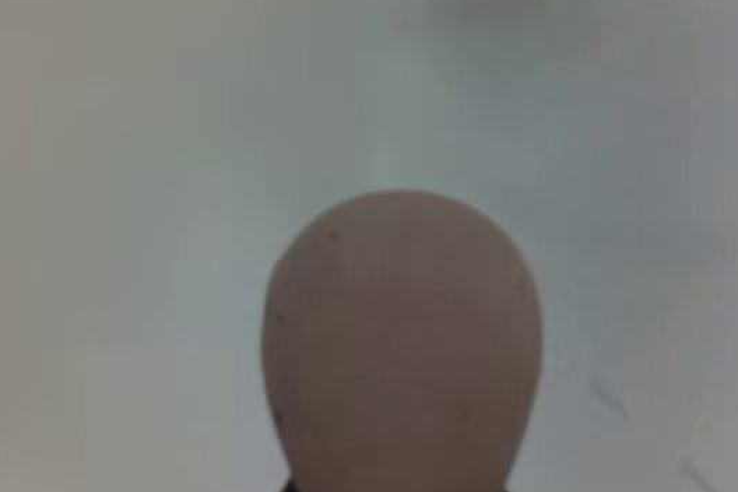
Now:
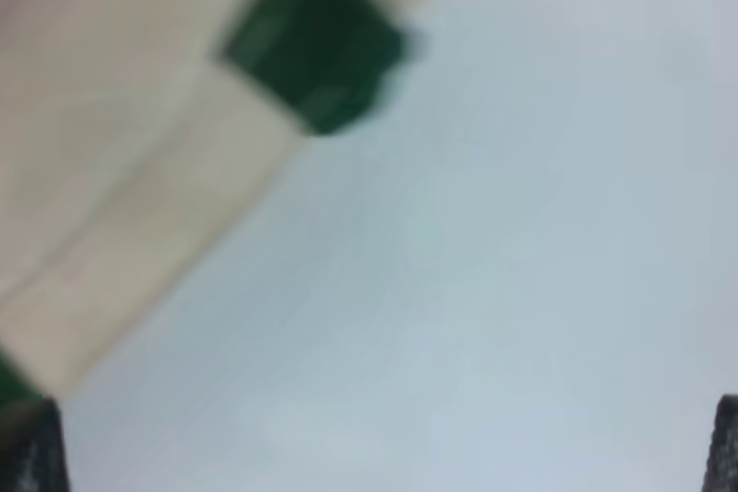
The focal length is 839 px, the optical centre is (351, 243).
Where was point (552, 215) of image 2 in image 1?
[110, 323]
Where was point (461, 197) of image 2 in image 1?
[43, 331]
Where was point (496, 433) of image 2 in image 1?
out of view
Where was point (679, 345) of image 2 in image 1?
[230, 391]
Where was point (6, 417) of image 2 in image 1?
on the gripper
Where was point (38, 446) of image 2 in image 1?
on the gripper
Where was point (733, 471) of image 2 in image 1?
on the gripper
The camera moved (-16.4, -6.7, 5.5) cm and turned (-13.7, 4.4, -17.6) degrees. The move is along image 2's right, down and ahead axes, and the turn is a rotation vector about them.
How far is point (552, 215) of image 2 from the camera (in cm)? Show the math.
Same point in image 1: (110, 323)
Lens distortion: small
With the camera's turn undone = (110, 323) rotated by (13.7, -4.4, 17.6) degrees = (52, 33)
Parallax in x = 52 - 552 = -500 px
Pixels from centre = 52 - 351 = -299 px
Depth = (focal length · move right - pixels from centre · move ahead) / parallax = (839 · (-16.4) - (-299) · 5.5) / (-500) = (-13759.6 - (-1644.5)) / (-500) = -12115.1 / (-500) = 24.2 cm
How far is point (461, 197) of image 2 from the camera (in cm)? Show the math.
Same point in image 1: (43, 331)
Lens distortion: small
With the camera's turn undone = (43, 331) rotated by (13.7, -4.4, 17.6) degrees = (-19, 19)
Parallax in x = -19 - 461 = -480 px
Pixels from centre = -19 - 351 = -370 px
Depth = (focal length · move right - pixels from centre · move ahead) / parallax = (839 · (-16.4) - (-370) · 5.5) / (-480) = (-13759.6 - (-2035)) / (-480) = -11724.6 / (-480) = 24.4 cm
